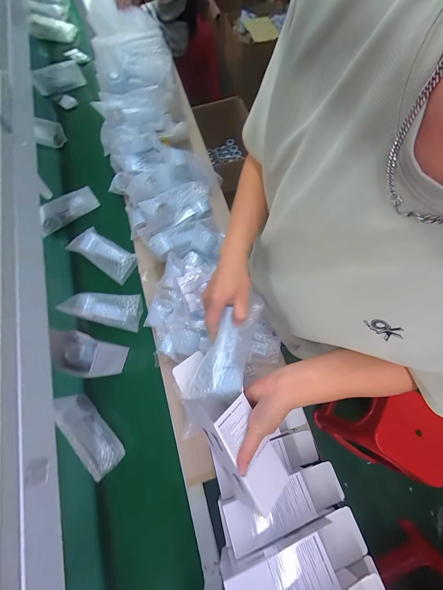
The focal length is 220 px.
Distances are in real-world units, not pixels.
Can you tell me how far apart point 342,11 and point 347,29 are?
12 mm

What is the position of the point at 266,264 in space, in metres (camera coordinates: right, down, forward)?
(0.087, -0.059, 0.421)

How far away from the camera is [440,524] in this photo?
111.9cm

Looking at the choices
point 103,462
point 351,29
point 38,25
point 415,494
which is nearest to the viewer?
point 351,29

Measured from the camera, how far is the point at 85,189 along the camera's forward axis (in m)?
0.761

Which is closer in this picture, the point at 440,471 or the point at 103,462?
the point at 103,462

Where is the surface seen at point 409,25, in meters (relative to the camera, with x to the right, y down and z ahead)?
(0.114, -0.164, 0.134)

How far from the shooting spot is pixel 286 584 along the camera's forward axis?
1.178ft

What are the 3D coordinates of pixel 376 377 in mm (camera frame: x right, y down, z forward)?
(226, 120, 320)

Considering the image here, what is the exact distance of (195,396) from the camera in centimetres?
33.8

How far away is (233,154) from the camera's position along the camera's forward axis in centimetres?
168.5

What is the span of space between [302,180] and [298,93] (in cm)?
7.4

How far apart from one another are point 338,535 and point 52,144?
1435 millimetres

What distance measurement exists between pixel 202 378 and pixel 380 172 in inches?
12.77

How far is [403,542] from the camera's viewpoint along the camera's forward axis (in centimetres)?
104.8

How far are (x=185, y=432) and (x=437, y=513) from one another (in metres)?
1.610

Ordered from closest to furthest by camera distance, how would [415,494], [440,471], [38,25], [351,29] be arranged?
[351,29]
[440,471]
[38,25]
[415,494]

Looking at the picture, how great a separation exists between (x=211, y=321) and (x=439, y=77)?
30.8cm

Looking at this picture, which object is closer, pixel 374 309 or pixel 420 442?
pixel 374 309

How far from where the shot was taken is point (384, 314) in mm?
228

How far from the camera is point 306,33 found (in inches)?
6.95

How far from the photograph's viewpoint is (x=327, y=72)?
18.0cm

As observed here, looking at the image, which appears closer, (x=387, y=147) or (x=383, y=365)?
(x=387, y=147)
